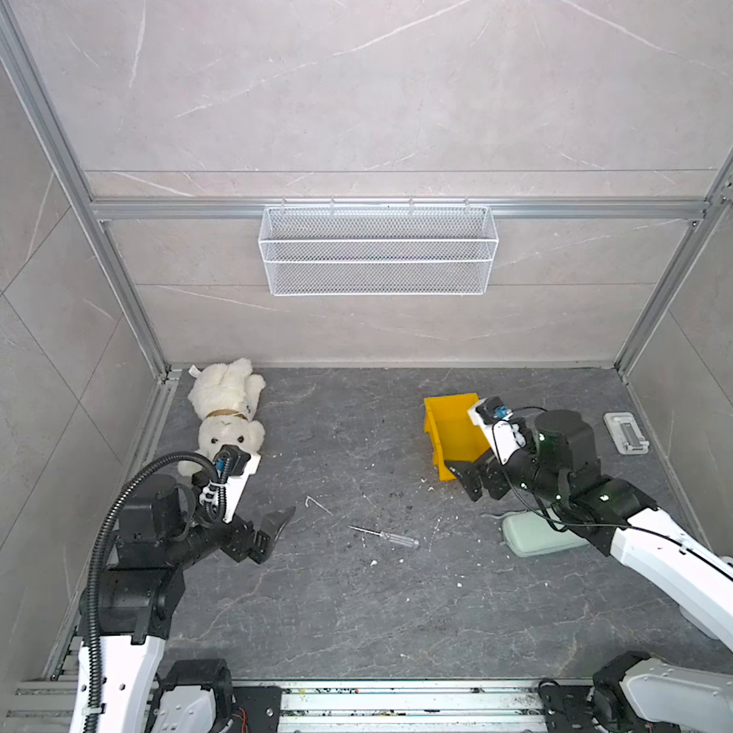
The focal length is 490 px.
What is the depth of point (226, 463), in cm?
57.2
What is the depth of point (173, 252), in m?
1.024
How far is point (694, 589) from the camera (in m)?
0.478
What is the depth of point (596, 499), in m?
0.573
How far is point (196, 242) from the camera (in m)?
1.011
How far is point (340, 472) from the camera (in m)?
1.038
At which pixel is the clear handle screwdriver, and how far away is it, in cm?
(396, 538), 92.8 cm
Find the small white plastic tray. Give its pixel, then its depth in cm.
(622, 426), 109.9 cm
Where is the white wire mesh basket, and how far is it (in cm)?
(454, 263), 101.1 cm
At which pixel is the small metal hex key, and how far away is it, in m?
(319, 504), 0.988 m
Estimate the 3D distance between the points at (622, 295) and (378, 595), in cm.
85.4
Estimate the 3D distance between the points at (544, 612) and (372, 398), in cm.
58.4
